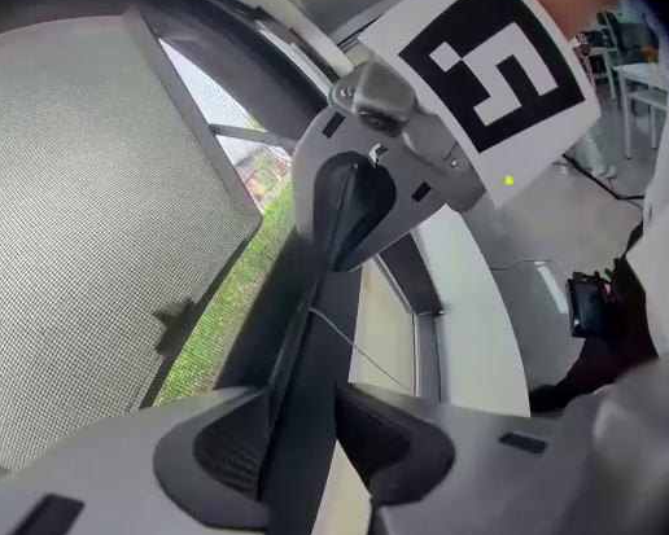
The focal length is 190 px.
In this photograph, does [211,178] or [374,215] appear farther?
[211,178]

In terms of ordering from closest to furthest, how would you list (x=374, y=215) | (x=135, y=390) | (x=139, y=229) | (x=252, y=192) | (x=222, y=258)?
(x=374, y=215), (x=135, y=390), (x=139, y=229), (x=222, y=258), (x=252, y=192)

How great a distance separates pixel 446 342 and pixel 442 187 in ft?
2.53

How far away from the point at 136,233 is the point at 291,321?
1.247 ft

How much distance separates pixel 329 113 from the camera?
0.339ft

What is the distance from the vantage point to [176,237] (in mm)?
340

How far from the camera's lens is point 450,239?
1021mm

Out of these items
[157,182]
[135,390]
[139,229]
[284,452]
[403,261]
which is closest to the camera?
[284,452]

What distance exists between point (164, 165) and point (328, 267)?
45.4cm

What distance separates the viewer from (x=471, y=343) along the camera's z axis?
2.051 feet

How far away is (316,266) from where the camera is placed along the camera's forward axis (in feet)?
0.54

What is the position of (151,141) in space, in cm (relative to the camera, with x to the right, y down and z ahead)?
(-38.0, -29.3, 28.1)

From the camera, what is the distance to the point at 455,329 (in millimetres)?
705

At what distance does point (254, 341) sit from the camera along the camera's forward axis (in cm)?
10.2

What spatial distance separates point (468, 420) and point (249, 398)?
3.19 inches

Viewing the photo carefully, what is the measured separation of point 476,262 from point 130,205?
1.18 m

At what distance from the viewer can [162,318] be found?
0.28 meters

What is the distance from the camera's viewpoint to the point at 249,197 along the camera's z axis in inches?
20.47

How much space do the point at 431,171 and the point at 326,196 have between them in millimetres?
75

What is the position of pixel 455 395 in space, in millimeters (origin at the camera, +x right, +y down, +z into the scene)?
(427, 417, 540)

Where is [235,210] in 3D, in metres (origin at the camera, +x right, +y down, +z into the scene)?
(-0.281, -0.172, 0.516)

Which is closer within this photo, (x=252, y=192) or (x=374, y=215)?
(x=374, y=215)

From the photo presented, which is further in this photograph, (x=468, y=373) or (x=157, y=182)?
(x=468, y=373)
